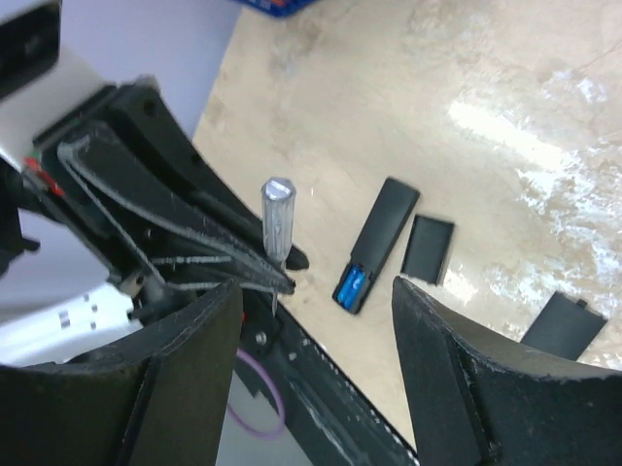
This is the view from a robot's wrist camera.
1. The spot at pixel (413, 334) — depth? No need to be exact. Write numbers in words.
one hundred eleven millimetres
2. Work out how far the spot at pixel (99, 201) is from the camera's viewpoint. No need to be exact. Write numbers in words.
one hundred seventy millimetres
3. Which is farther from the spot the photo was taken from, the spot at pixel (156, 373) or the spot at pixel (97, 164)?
the spot at pixel (97, 164)
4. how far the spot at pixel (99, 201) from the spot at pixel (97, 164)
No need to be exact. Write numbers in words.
nineteen millimetres
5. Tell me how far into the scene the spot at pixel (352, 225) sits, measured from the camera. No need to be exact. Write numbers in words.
four hundred twenty-five millimetres
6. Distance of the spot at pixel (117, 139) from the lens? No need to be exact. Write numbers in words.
one hundred sixty-three millimetres
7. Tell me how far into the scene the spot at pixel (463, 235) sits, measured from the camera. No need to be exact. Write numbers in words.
three hundred forty-eight millimetres
